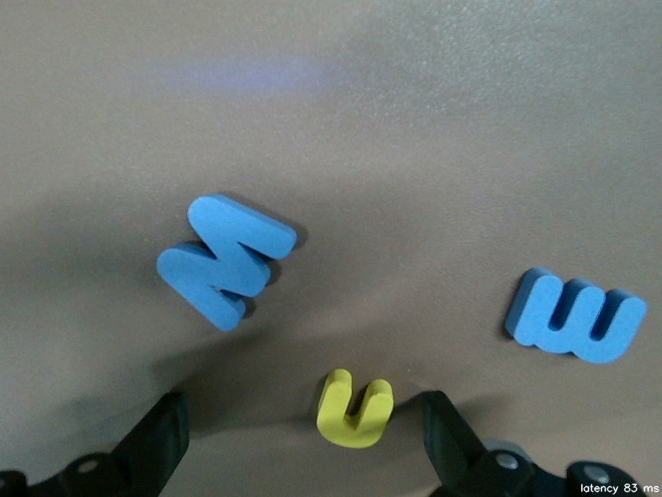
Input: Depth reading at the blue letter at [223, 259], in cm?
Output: 12 cm
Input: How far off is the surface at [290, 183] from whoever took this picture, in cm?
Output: 12 cm
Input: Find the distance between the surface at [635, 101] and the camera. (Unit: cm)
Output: 11 cm
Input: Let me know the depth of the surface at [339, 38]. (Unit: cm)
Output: 11 cm
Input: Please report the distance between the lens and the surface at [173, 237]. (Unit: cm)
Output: 13 cm
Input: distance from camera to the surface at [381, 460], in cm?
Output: 15 cm
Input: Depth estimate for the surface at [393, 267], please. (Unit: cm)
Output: 13 cm
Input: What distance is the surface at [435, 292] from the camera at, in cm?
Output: 13 cm
